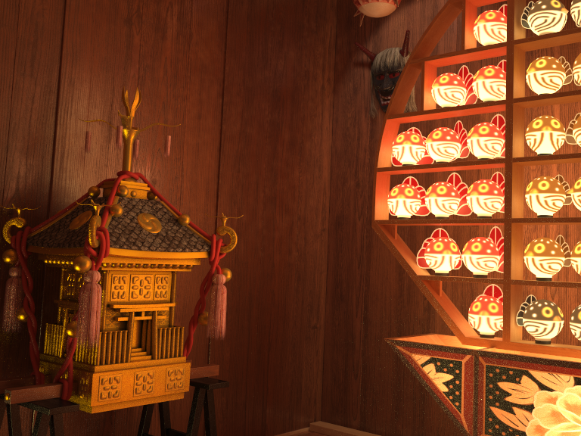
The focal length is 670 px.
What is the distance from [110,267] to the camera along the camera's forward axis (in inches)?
88.1

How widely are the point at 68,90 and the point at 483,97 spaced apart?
160 centimetres

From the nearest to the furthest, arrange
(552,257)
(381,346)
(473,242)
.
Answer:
(552,257) < (473,242) < (381,346)

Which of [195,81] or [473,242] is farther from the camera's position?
[195,81]

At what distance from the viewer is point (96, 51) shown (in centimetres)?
275

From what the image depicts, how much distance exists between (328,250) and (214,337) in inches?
56.8

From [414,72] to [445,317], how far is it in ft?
3.37

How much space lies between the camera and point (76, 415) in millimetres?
2682

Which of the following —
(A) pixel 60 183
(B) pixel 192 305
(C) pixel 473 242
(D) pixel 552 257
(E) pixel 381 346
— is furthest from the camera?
(E) pixel 381 346

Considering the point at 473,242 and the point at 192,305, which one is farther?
the point at 192,305

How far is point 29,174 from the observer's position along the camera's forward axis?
2.55 m

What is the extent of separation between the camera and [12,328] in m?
2.42

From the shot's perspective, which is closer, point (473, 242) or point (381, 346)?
point (473, 242)

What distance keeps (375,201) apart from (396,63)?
3.29ft

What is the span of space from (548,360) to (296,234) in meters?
1.73

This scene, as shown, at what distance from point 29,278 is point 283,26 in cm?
187

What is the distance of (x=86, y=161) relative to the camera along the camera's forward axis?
8.92 ft

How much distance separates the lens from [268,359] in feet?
11.2

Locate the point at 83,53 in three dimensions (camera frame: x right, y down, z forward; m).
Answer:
(-0.81, -0.65, 2.70)

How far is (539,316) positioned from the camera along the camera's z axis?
2.25 m

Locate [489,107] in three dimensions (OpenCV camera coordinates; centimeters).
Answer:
(75, -42, 246)

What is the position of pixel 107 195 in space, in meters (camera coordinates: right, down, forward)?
(-0.65, -0.08, 2.46)

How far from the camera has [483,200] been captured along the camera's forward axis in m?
2.43
